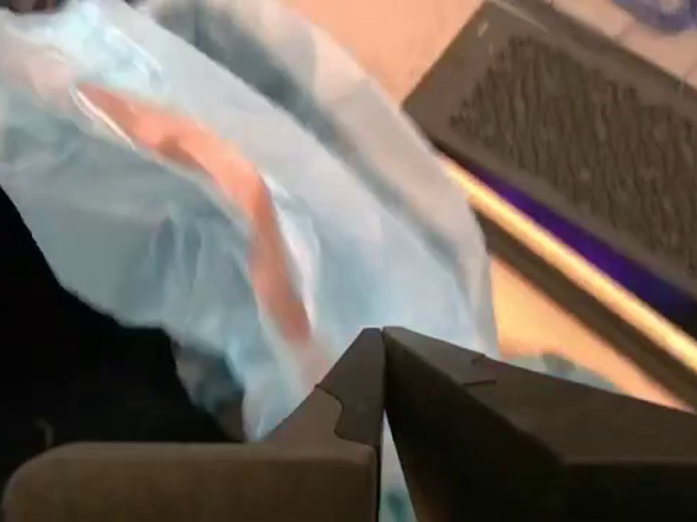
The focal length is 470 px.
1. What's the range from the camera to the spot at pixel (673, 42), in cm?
about 70.0 cm
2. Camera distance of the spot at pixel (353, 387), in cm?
about 7.3 cm
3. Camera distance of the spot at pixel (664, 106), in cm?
about 63.8 cm
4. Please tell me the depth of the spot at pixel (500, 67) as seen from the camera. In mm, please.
about 671 mm
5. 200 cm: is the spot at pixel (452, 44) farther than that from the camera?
no
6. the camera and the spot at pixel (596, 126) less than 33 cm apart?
no
